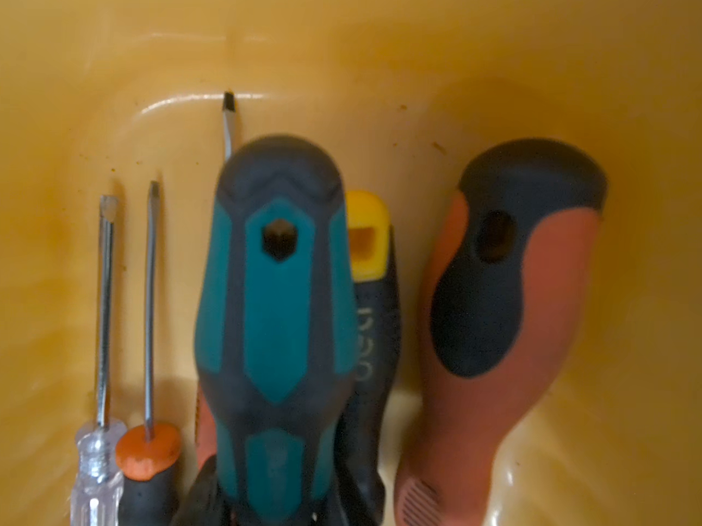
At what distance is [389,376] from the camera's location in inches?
3.60

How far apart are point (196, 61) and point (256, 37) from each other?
18 mm

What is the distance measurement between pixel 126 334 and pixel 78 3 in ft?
0.278

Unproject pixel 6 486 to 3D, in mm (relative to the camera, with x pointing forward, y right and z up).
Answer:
(80, -92, -56)

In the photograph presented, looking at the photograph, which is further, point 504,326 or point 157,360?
point 157,360

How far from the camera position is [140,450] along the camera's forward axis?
0.098 metres

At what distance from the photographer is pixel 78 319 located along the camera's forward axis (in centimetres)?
10.0

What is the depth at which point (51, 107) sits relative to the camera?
2.88 inches

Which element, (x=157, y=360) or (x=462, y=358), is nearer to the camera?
(x=462, y=358)

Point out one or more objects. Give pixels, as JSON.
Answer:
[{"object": "teal screwdriver", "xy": [278, 305]}]

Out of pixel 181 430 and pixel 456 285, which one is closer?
pixel 456 285

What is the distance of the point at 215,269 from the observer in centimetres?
5.7

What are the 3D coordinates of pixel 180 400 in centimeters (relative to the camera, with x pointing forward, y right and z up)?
(11.2, -5.6, -4.3)

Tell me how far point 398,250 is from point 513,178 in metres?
0.034

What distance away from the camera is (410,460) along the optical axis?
10.4 cm

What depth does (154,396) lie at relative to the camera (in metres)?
0.110

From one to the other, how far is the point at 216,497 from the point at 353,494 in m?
0.029

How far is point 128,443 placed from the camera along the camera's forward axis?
0.099 m
